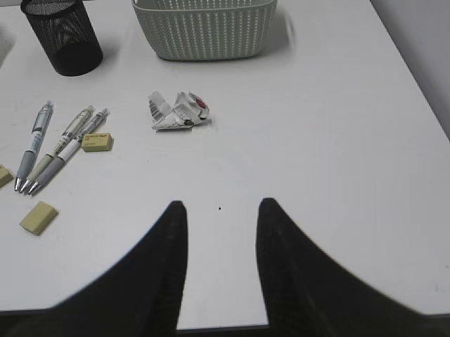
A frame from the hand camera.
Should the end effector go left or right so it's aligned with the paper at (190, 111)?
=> The paper at (190, 111)? left.
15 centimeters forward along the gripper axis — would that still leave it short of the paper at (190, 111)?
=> yes
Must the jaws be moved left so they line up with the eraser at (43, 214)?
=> yes
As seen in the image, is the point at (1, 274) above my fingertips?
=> No.
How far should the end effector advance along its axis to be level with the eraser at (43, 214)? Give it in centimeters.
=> That'd be 21.0 centimeters.
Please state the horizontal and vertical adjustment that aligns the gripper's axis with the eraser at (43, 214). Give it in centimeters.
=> Move 18.4 centimeters to the left and 13.2 centimeters down.
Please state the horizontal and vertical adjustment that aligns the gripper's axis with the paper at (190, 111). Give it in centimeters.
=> In the gripper frame, pointing the fingers straight at the paper at (190, 111) calls for a shift of 3.6 centimeters to the left and 5.7 centimeters down.
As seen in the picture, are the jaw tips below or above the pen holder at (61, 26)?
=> In the picture, the jaw tips are below the pen holder at (61, 26).
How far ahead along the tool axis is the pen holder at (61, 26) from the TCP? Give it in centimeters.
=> About 39.3 centimeters.
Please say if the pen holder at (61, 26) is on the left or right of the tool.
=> Easy: left.
